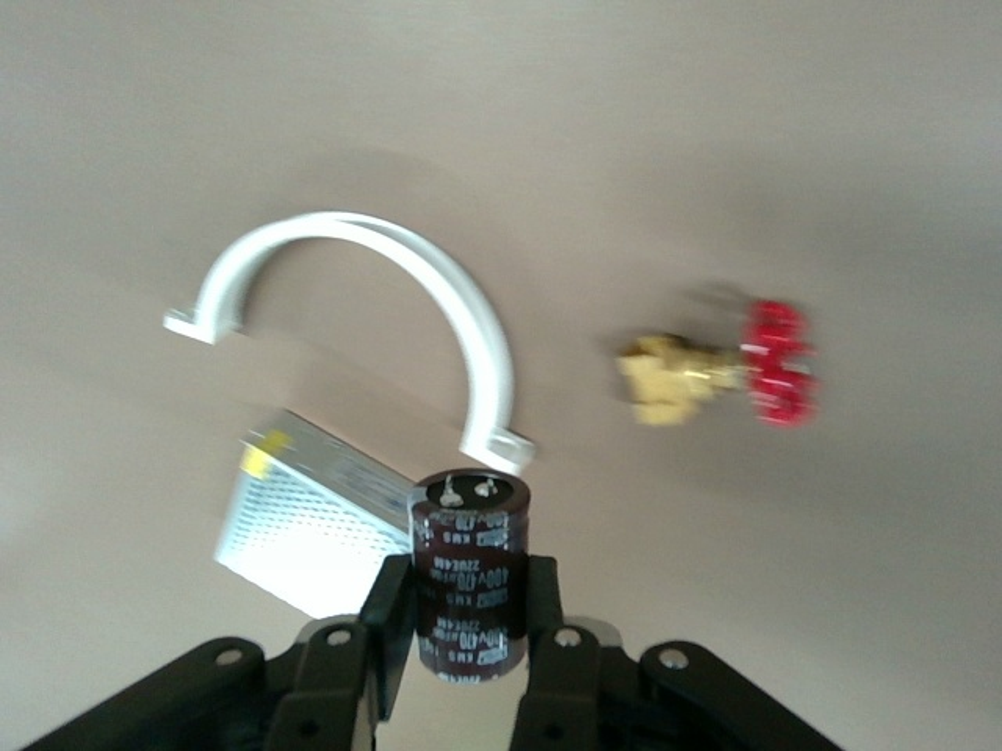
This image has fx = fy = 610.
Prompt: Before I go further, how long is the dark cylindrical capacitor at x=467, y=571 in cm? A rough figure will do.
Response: 5

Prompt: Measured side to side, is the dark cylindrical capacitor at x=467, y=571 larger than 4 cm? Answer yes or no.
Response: no

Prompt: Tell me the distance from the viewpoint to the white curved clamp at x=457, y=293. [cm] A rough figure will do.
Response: 27

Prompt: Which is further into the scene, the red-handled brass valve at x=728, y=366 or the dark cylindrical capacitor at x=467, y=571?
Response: red-handled brass valve

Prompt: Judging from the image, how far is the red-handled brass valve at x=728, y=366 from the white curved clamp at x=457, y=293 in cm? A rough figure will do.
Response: 12

